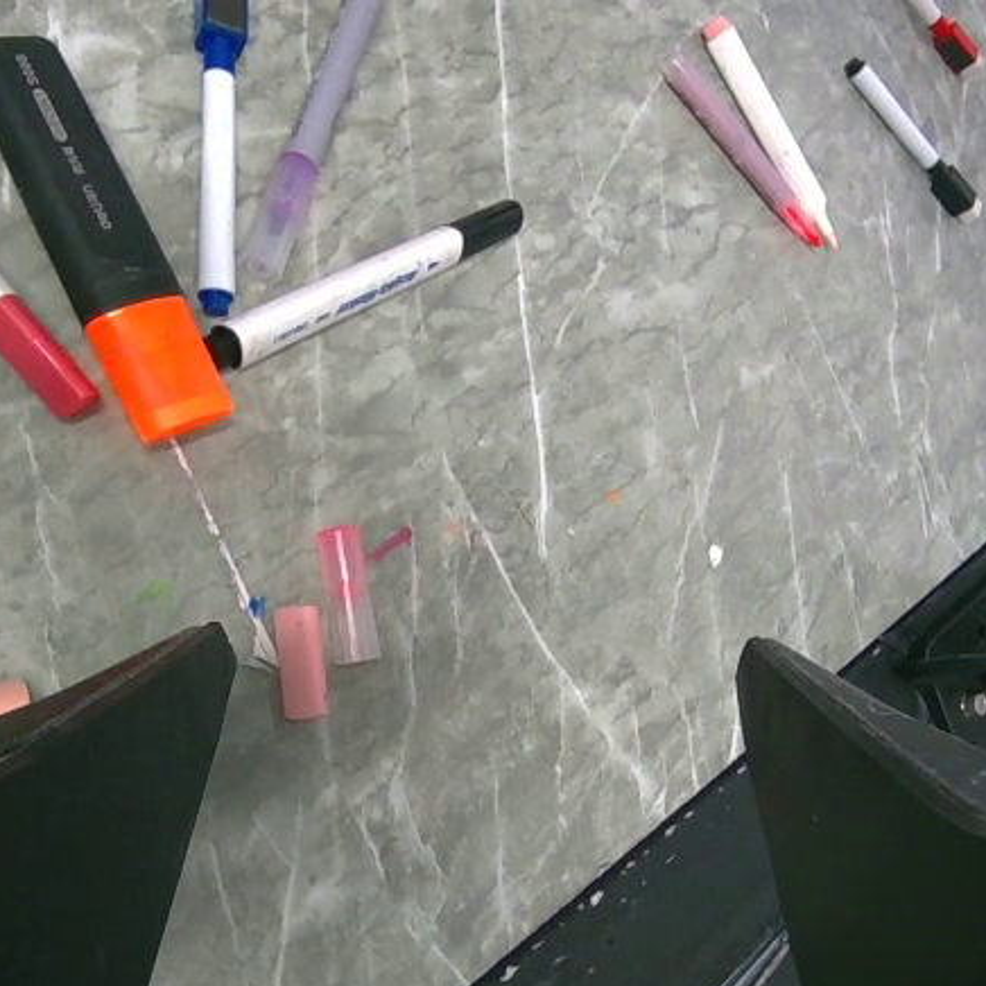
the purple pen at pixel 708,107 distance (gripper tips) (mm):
318
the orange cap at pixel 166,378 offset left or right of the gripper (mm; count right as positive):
-84
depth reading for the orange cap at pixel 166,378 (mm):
224
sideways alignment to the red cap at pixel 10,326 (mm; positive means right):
-117
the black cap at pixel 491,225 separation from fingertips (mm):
195
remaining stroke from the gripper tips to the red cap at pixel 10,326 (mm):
92
